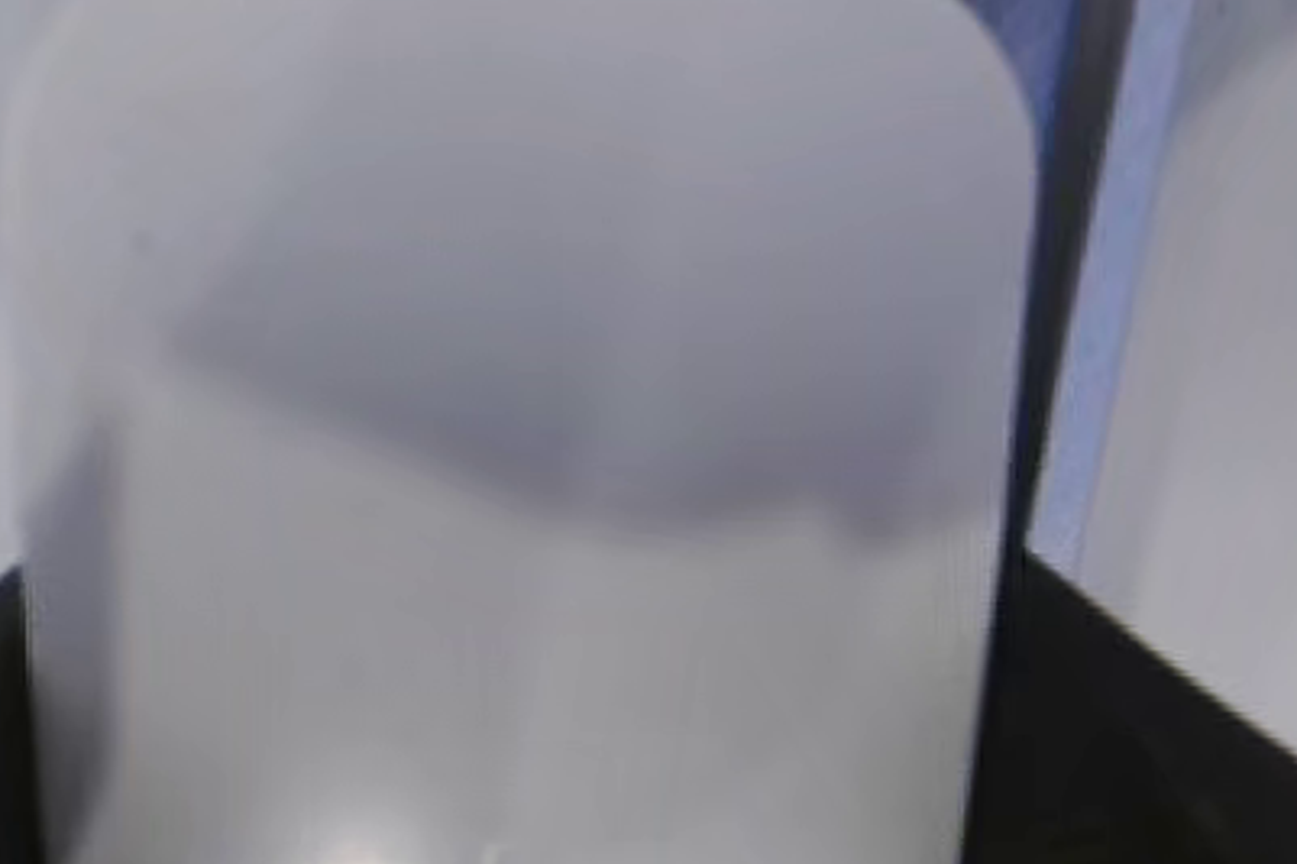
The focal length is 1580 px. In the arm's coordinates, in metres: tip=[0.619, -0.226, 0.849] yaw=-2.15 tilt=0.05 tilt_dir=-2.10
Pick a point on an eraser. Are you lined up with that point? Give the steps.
Eraser: pixel (519, 509)
Going straight down, the gripper lands at: (509, 649)
Gap right in the image ≈ 0.000 m
Gap up in the image ≈ 0.022 m
Image right, in the arm's axes = (cos(yaw), sin(yaw)) = (cos(-2.15), sin(-2.15)) = (-0.547, -0.837)
Image up, in the arm's axes = (-sin(yaw), cos(yaw)) = (0.837, -0.547)
Move = gap right × image right + gap up × image up = 0.000 × (-0.547, -0.837) + 0.022 × (0.837, -0.547) = (0.018, -0.012) m
Target = tip + move = (0.619, -0.226) + (0.018, -0.012) = (0.637, -0.238) m
Distance to move = √(0.018² + (-0.012)²) = 0.022 m
Lined up (within 0.02 m)? 0.022 ≥ 0.02, so no
